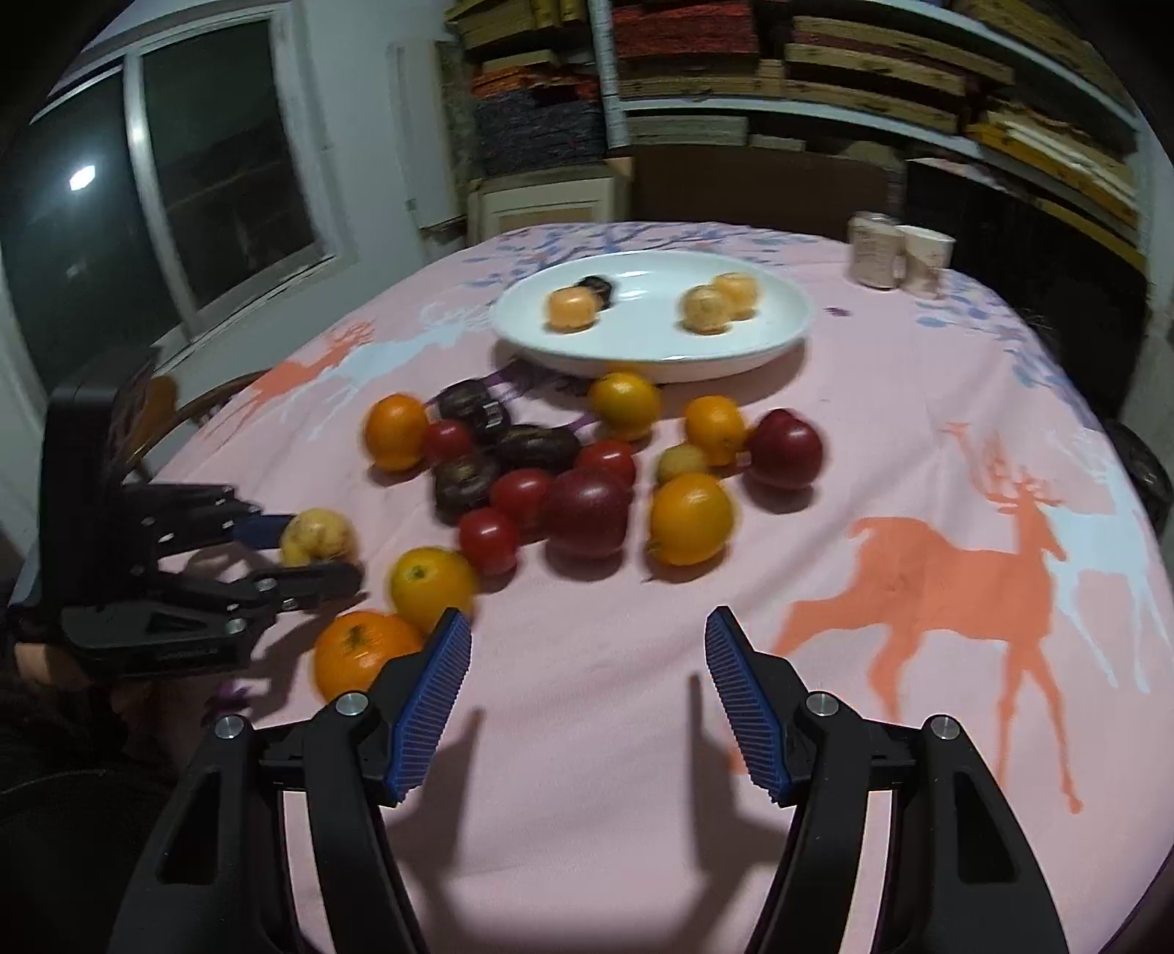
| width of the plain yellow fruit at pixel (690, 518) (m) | 0.035 |
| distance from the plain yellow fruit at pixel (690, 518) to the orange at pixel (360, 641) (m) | 0.130 |
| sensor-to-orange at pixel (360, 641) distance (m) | 0.135 |
